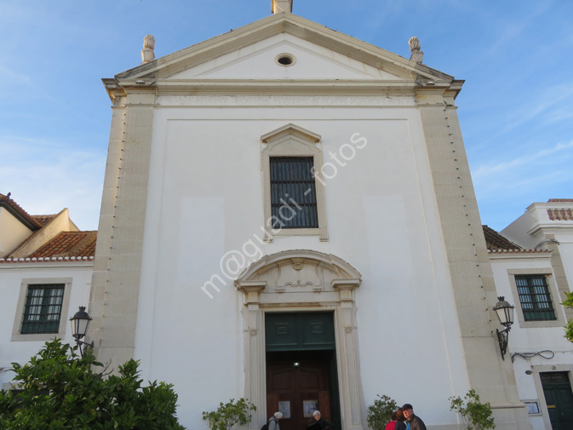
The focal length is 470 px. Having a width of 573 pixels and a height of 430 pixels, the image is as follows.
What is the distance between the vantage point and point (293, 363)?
12.3 meters

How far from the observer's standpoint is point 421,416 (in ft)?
35.0

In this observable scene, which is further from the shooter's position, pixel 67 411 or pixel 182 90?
pixel 182 90

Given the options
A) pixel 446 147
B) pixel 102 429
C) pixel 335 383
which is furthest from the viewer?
pixel 446 147

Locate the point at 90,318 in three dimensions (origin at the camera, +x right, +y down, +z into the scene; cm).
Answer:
(-450, 237, 1078)

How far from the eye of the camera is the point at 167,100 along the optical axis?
530 inches

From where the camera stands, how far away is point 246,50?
14.2 m

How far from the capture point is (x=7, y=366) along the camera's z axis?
1229 centimetres

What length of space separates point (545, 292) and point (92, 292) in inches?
493

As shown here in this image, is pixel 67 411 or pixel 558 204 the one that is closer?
pixel 67 411

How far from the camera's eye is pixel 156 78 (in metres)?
13.5

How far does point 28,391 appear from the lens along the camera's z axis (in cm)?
542

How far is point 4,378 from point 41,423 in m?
8.83

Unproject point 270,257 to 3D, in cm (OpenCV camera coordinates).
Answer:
(-40, 104, 1151)

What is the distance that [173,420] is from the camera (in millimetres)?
5869

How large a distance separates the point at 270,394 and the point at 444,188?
23.5 feet

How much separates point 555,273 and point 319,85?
29.3 feet

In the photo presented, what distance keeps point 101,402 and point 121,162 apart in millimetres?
8306

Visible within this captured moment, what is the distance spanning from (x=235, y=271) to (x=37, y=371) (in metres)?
6.35

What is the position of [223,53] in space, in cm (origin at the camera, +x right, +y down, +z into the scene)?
(-187, -479, 1404)

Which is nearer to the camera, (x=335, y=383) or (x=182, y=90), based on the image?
(x=335, y=383)

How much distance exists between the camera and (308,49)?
47.2 feet

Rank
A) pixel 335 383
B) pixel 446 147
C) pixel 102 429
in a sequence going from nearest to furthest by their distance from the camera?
pixel 102 429, pixel 335 383, pixel 446 147
